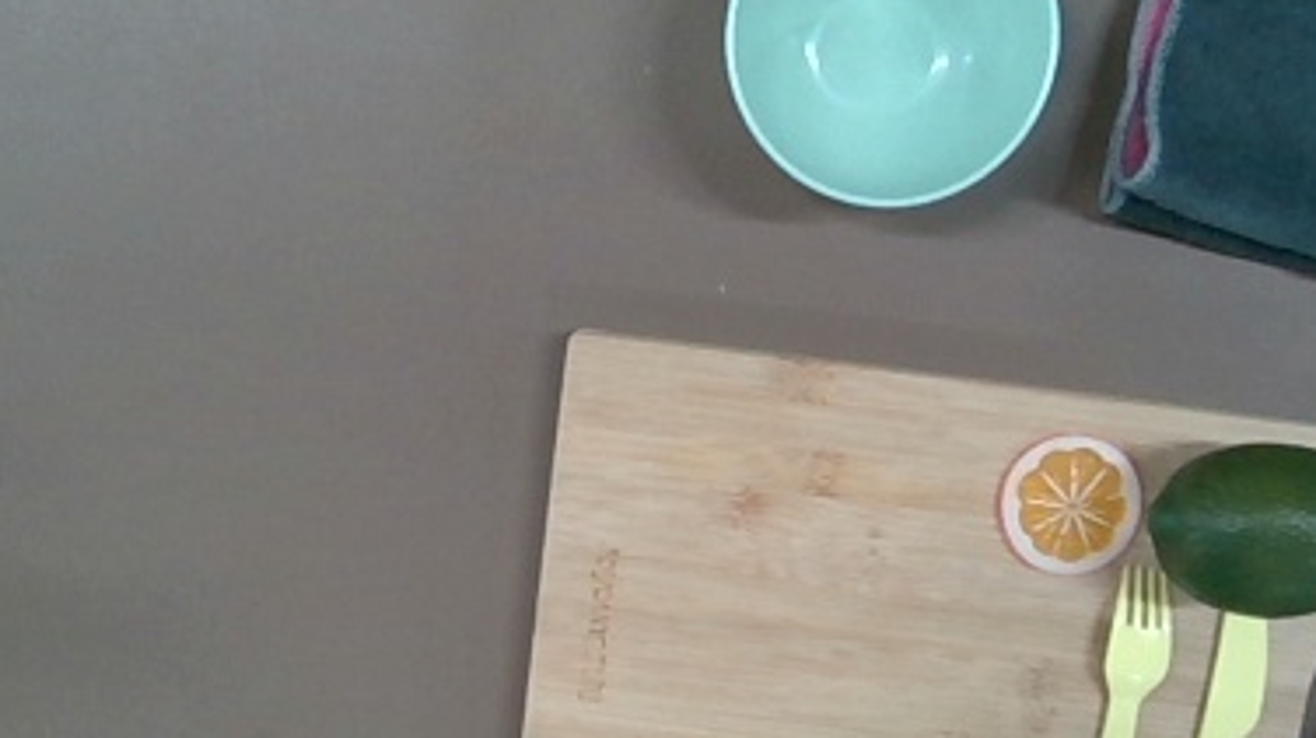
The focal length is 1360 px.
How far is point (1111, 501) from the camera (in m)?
0.547
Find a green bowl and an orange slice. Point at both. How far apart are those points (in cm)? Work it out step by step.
Green bowl: pixel (894, 19), depth ≈ 52.3 cm
Orange slice: pixel (1072, 491), depth ≈ 54.6 cm
Offset across the image ≈ 19.9 cm
Depth offset = 54.6 - 52.3 = 2.3 cm
Distance = √(offset across the image² + depth offset²) = √(19.9² + 2.3²) = 20.0 cm
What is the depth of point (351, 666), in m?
0.587
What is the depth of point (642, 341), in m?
0.549
